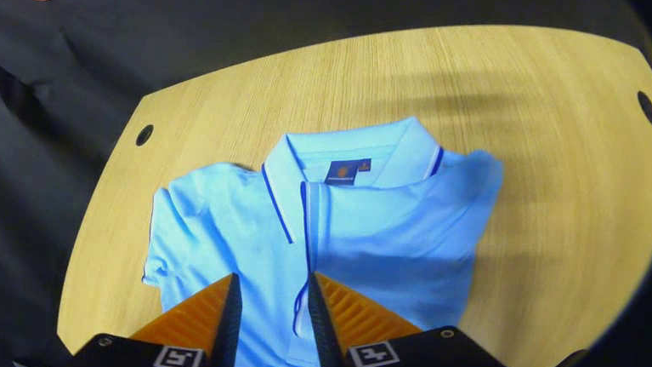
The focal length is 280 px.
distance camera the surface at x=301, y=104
It's about 30.3 centimeters away.
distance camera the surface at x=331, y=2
It's about 25.3 centimeters away.
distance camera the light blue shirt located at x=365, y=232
It's about 19.9 centimeters away.
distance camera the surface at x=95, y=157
It's about 55.1 centimeters away.
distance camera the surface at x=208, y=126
It's about 34.7 centimeters away.
